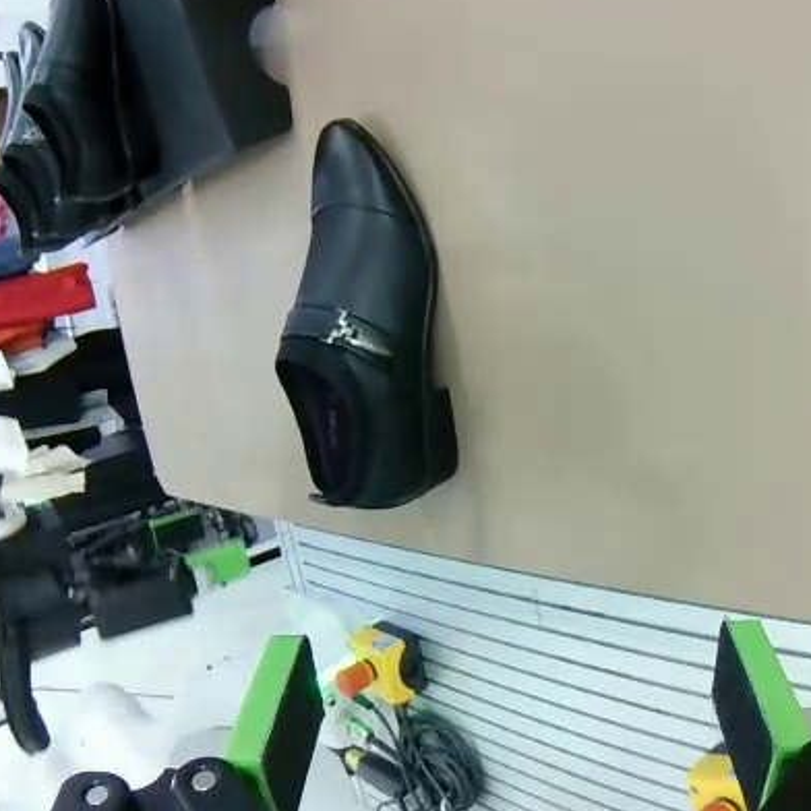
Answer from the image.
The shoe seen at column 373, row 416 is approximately 9.9 centimeters in width.
